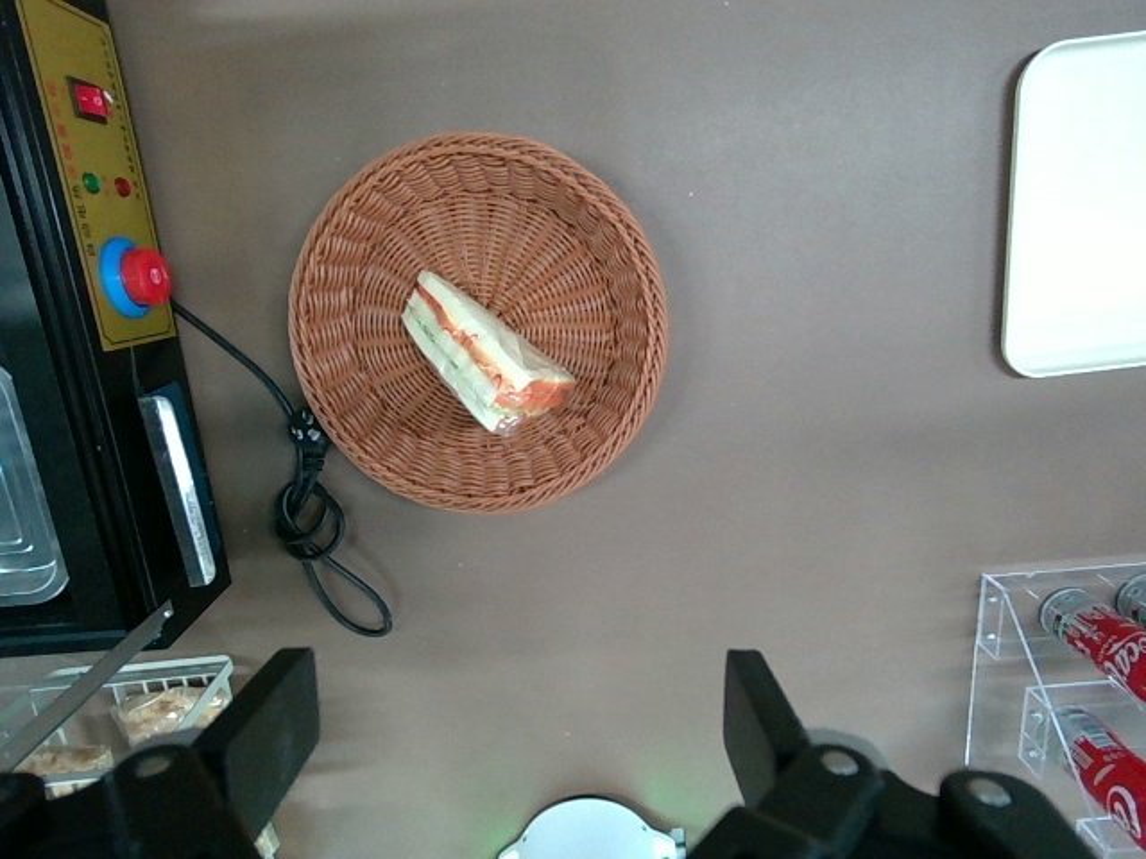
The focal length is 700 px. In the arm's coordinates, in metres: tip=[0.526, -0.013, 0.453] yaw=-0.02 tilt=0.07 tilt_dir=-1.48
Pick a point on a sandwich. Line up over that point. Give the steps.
Sandwich: at (480, 351)
Going straight down, the gripper lands at: (554, 394)
Error right in the image ≈ -0.051 m
Error up in the image ≈ 0.035 m
Image right, in the arm's axes = (cos(yaw), sin(yaw)) = (cos(-0.02), sin(-0.02)) = (1.000, -0.020)
Image up, in the arm's axes = (-sin(yaw), cos(yaw)) = (0.020, 1.000)
Move = error right * image right + error up * image up = -0.051 * (1.000, -0.020) + 0.035 * (0.020, 1.000) = (-0.050, 0.036) m
Goal = tip + move = (0.526, -0.013) + (-0.050, 0.036) = (0.476, 0.023) m
Length of the move = sqrt((-0.050)^2 + 0.036^2) = 0.062 m
Lined up before moving (within 0.02 m)? 0.062 >= 0.02, so no
